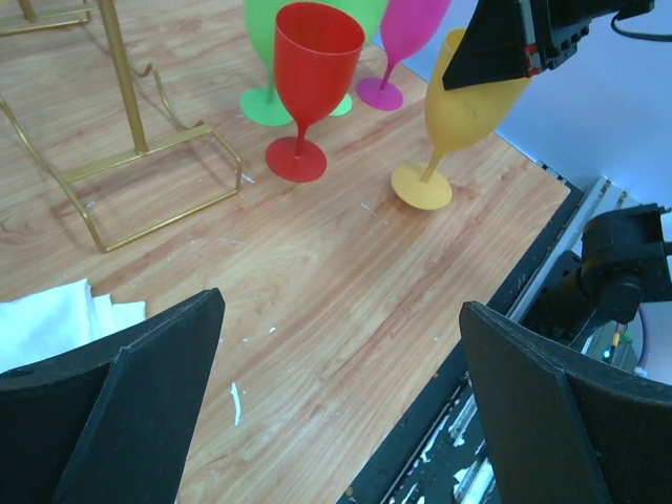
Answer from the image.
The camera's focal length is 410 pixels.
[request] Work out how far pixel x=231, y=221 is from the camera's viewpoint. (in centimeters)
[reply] 42.8 centimeters or so.
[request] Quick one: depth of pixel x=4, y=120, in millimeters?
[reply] 424 millimeters from the camera.
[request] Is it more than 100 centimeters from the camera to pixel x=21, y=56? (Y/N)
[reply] N.
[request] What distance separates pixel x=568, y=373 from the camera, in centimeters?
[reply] Around 8.2 centimeters.
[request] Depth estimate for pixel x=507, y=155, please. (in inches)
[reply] I'd estimate 24.3 inches.
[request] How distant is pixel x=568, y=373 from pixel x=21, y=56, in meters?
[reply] It's about 0.633 meters.
